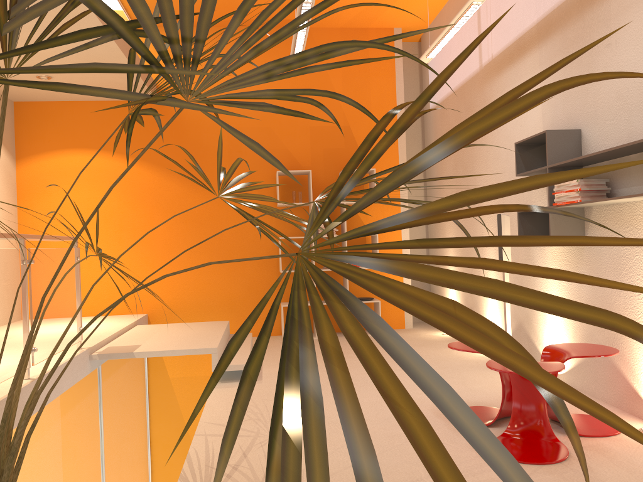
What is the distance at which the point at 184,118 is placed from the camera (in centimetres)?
683

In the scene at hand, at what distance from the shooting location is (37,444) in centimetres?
351

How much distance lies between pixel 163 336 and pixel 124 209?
217 centimetres

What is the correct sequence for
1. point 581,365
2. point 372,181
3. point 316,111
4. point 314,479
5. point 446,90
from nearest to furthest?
point 314,479, point 372,181, point 581,365, point 446,90, point 316,111

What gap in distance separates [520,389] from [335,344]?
2.70 meters

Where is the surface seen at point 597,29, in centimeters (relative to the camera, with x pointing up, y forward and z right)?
(138, 362, 179)

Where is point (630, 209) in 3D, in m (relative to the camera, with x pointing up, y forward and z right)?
(0.19, 3.36, 1.86)

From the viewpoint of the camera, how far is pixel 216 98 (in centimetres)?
133

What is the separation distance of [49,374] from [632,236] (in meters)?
3.25

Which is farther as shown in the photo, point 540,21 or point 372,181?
point 540,21

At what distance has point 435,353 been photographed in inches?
217

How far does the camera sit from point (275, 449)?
76cm

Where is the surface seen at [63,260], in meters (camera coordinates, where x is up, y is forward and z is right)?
(-0.05, 1.43, -0.66)

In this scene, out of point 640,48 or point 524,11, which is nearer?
point 640,48

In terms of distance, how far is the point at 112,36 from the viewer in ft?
4.42

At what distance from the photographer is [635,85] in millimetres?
3274

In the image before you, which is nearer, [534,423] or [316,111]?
[534,423]

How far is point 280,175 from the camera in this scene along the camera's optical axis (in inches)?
271

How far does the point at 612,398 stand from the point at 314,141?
4533mm

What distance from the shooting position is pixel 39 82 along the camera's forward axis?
41.3 inches

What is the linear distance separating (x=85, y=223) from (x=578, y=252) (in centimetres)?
350

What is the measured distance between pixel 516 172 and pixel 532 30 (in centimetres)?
119

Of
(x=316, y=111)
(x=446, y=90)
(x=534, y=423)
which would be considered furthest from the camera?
(x=316, y=111)
